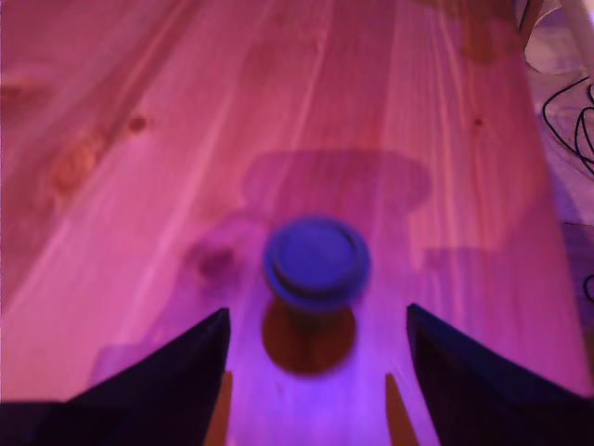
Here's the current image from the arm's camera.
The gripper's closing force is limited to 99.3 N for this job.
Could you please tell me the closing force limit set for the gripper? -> The closing force limit is 99.3 N.
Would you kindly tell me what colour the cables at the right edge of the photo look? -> The cables look black.
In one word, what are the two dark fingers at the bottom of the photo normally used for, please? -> Gripping
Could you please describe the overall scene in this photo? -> A wooden surface with visible grain and knots is lit in pink and purple light. A small round object with a blue top sits on it between two dark gripper fingers, and some thin dark cables are visible off to the right.
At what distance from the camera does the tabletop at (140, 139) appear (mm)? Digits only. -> 222
